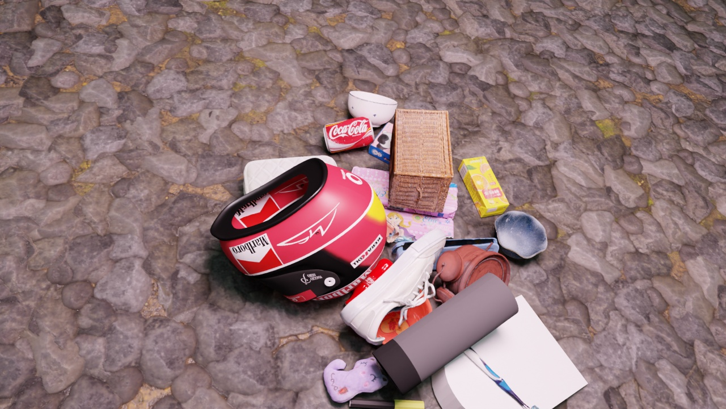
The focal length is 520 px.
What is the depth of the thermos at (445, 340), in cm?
85.9
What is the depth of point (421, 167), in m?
1.008
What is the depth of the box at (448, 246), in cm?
102.6
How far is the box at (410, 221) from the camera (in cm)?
108.3
